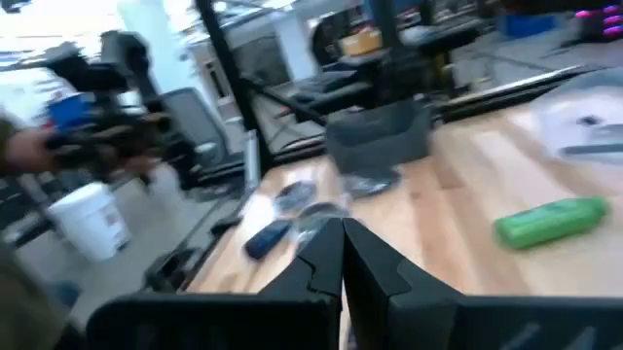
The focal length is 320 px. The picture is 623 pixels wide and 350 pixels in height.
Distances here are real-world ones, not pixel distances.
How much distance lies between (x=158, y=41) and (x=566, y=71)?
385.6 cm

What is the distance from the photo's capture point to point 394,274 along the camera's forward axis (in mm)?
66

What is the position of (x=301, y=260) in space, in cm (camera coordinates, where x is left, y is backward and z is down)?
(0.3, -7.3, 1.9)

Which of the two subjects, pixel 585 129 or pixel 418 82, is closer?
pixel 585 129

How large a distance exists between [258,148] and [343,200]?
1.240ft

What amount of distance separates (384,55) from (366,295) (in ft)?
2.213

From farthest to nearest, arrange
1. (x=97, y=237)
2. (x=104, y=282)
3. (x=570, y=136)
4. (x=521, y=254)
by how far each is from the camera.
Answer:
(x=97, y=237) > (x=104, y=282) > (x=570, y=136) > (x=521, y=254)

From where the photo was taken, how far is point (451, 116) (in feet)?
2.337

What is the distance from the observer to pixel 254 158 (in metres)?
0.794

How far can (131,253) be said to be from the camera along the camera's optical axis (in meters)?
2.623

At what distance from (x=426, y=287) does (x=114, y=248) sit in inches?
128.28

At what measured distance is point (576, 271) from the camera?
0.263m

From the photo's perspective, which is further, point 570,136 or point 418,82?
point 418,82

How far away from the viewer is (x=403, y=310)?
0.173 ft

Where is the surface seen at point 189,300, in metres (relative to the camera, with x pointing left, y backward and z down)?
(0.014, -0.035, 0.014)

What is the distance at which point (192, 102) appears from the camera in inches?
117.10

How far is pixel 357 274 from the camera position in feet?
0.262

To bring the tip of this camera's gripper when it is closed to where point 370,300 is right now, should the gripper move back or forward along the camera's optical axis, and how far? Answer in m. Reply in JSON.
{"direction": "back", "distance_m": 0.039}

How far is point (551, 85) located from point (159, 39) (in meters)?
3.851

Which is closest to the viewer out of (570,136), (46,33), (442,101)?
(570,136)

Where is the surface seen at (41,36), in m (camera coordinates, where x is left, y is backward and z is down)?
(3.009, -3.467, -1.557)

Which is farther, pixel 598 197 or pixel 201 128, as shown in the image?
pixel 201 128

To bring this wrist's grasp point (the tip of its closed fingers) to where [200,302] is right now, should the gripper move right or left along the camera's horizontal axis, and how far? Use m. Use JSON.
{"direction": "left", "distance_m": 0.023}

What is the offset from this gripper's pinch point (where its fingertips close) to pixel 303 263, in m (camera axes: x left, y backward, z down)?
(0.013, 0.038, 0.001)

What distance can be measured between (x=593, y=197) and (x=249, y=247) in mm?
408

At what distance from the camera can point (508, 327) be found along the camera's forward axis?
34 millimetres

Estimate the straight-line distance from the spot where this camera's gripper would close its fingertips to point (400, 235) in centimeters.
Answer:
30.5
